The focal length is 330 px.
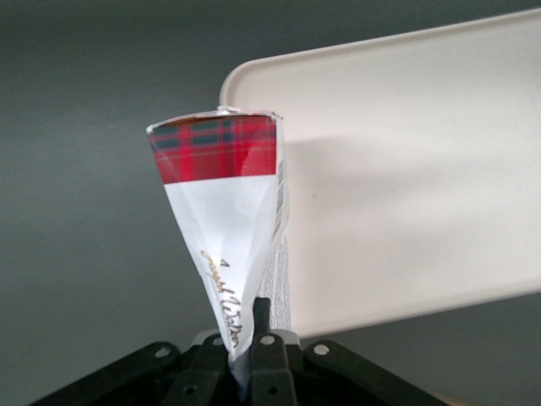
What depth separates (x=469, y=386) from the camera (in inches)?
14.11

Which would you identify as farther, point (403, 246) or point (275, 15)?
point (403, 246)

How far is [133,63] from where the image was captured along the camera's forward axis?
11.81 inches

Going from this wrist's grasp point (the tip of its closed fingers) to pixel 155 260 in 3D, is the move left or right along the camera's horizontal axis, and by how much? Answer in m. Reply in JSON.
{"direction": "left", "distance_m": 0.110}

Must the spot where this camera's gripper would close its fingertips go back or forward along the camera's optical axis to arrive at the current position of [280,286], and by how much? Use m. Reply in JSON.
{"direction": "forward", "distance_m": 0.128}

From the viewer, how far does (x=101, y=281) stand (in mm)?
340

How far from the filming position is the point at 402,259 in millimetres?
342

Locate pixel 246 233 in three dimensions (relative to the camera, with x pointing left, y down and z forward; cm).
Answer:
(0.9, 0.9, 11.1)

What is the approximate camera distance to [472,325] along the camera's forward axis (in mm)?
348

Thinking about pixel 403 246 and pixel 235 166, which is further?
pixel 403 246

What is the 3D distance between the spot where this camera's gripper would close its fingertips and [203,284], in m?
0.192

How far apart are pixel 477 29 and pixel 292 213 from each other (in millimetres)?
244

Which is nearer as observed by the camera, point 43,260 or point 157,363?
point 157,363

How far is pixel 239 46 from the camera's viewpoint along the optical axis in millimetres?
301

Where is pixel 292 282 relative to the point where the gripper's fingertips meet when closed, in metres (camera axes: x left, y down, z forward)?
(-0.032, 0.025, 0.176)

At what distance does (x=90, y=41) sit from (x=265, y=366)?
0.324 metres

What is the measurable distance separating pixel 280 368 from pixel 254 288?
0.028 meters

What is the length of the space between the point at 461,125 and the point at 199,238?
31.0 centimetres

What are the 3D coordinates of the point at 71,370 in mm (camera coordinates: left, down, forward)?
(221, 179, 358)

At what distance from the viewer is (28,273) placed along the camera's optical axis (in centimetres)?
33.4

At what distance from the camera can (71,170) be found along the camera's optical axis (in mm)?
316

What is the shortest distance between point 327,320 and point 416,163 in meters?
0.186

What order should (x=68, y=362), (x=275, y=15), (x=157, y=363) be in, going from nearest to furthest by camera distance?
(x=157, y=363)
(x=275, y=15)
(x=68, y=362)

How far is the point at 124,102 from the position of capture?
0.306 m

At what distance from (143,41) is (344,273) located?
0.973 feet

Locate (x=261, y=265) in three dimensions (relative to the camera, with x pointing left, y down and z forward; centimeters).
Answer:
(0.4, 2.0, 11.4)

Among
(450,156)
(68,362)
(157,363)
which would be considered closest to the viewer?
(157,363)
